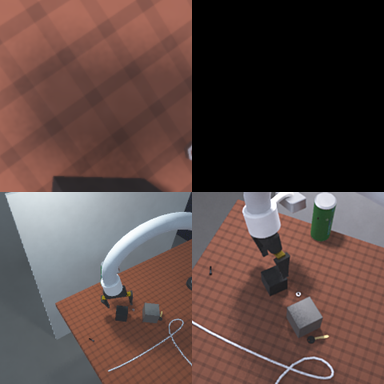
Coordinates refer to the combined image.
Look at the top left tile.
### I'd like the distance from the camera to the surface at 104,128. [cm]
20.3

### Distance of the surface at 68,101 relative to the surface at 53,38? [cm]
3.1

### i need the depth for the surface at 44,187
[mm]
197

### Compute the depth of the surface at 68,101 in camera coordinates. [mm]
198

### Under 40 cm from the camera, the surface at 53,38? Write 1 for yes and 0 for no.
1

